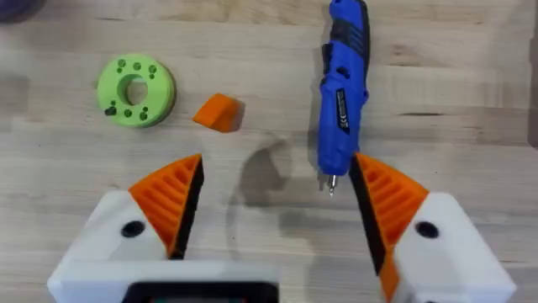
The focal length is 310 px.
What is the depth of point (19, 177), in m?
0.392
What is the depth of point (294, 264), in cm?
37.7
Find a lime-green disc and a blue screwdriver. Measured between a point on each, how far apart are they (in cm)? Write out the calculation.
Lime-green disc: at (136, 80), depth ≈ 38.5 cm
Blue screwdriver: at (345, 84), depth ≈ 33.7 cm
Gap in the image plane ≈ 25.0 cm
Depth gap = 38.5 - 33.7 = 4.8 cm
Distance = √(gap in the image plane² + depth gap²) = √(25.0² + 4.8²) = 25.5 cm
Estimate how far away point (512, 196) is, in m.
0.368
